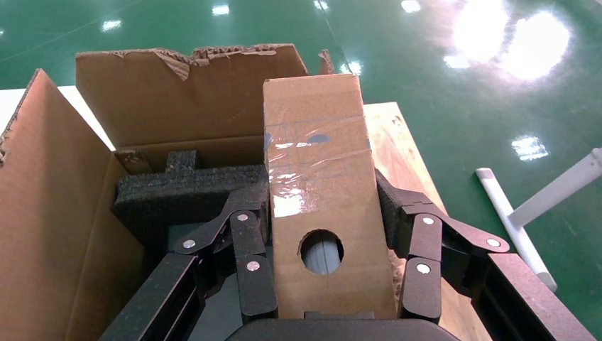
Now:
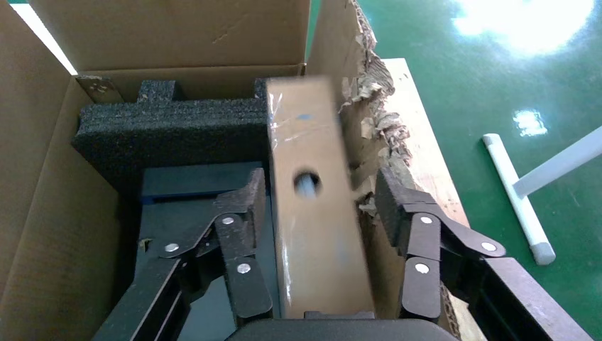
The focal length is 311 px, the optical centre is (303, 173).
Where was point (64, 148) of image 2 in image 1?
[106, 214]
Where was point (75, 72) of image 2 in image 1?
[114, 149]
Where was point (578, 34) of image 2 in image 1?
[556, 71]
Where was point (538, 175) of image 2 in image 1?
[532, 205]
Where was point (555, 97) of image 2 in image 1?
[541, 130]
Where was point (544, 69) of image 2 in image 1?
[528, 105]
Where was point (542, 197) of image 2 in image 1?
[537, 227]
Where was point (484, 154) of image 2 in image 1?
[478, 188]
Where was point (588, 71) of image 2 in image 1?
[569, 105]
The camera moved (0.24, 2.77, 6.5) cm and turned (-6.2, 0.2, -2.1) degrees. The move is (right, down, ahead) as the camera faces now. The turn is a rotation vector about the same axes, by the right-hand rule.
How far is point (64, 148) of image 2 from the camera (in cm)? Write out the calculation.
Same point in image 1: (106, 214)
Lens distortion: small
With the camera's turn undone = (106, 214) rotated by (6.2, -0.2, 2.1) degrees = (105, 173)
Parallax in x = 105 - 64 = 41 px
Pixels from centre = 105 - 303 = -198 px
Depth = (focal length · move right - pixels from centre · move ahead) / parallax = (311 · 0.24 - (-198) · 6.5) / 41 = (74.64 - (-1287)) / 41 = 1361.64 / 41 = 33.2 cm
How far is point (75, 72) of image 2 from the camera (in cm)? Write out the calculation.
Same point in image 1: (114, 149)
Lens distortion: small
With the camera's turn undone = (114, 149) rotated by (6.2, -0.2, 2.1) degrees = (111, 108)
Parallax in x = 111 - 75 = 36 px
Pixels from centre = 111 - 303 = -192 px
Depth = (focal length · move right - pixels from centre · move ahead) / parallax = (311 · 0.24 - (-192) · 6.5) / 36 = (74.64 - (-1248)) / 36 = 1322.64 / 36 = 36.7 cm
